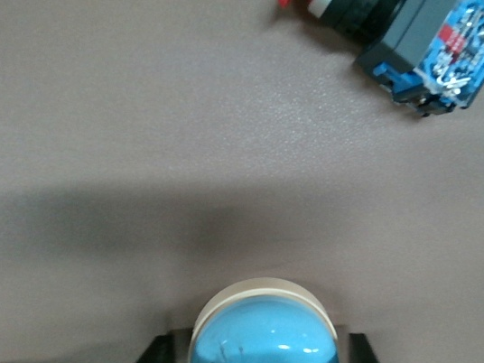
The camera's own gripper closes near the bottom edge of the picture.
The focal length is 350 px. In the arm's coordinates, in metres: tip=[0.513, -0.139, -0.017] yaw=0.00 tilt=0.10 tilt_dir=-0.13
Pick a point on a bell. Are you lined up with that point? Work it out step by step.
Bell: pixel (264, 360)
Spot straight below the gripper: (260, 345)
Error right in the image ≈ 0.000 m
Error up in the image ≈ 0.016 m, ignoring height (the point only appears below the landing spot because of the viewpoint)
Image right, in the arm's axes = (cos(yaw), sin(yaw)) = (cos(0.00), sin(0.00)) = (1.000, 0.000)
Image up, in the arm's axes = (-sin(yaw), cos(yaw)) = (0.000, 1.000)
Move = error right * image right + error up * image up = 0.000 * (1.000, 0.000) + 0.016 * (0.000, 1.000) = (0.000, 0.016) m
New position = tip + move = (0.513, -0.139) + (0.000, 0.016) = (0.513, -0.123) m
Distance to move = sqrt(0.000^2 + 0.016^2) = 0.016 m
Lined up (within 0.02 m)? 0.016 < 0.02, so yes
